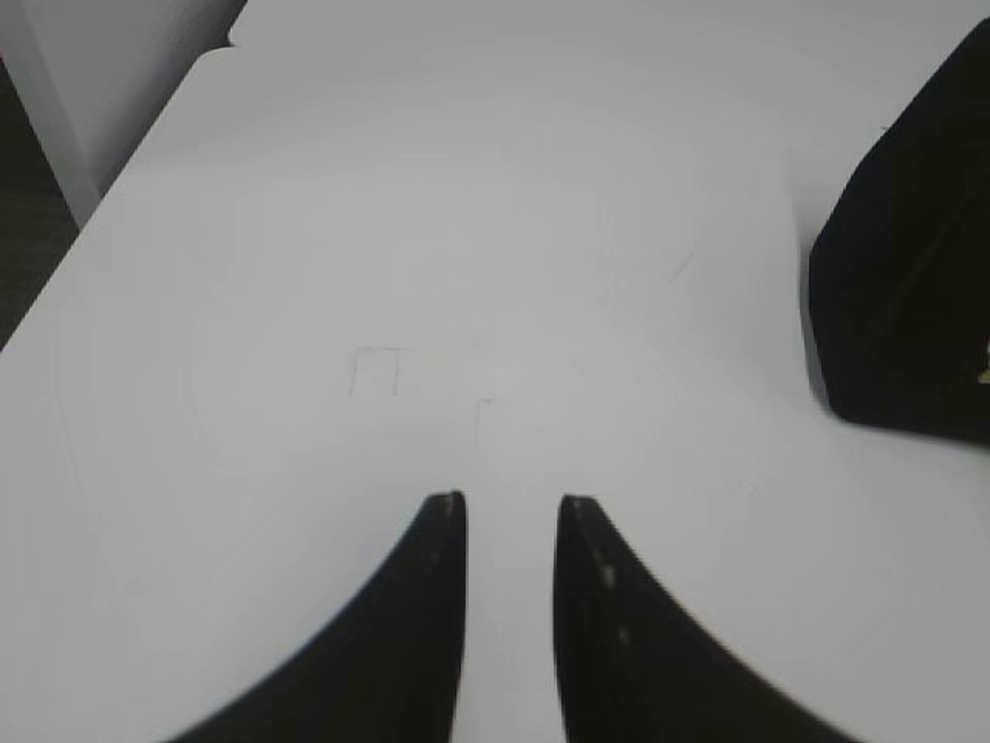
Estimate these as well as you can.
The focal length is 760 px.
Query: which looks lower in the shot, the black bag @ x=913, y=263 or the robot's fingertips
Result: The robot's fingertips
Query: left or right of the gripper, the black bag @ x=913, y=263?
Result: Right
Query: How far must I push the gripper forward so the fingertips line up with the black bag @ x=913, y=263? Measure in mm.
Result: 206 mm
